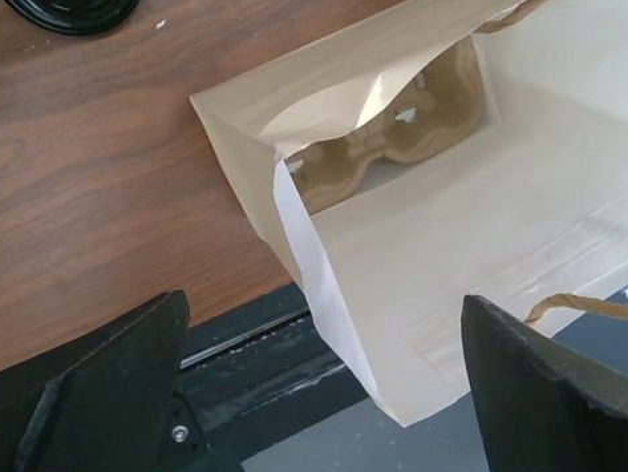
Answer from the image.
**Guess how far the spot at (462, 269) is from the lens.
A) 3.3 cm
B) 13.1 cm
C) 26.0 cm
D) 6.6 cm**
C)

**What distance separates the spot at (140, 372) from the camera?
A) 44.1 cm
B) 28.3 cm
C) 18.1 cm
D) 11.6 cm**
D)

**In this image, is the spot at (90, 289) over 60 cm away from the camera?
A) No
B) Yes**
A)

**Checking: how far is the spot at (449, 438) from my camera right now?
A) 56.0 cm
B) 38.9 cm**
A)

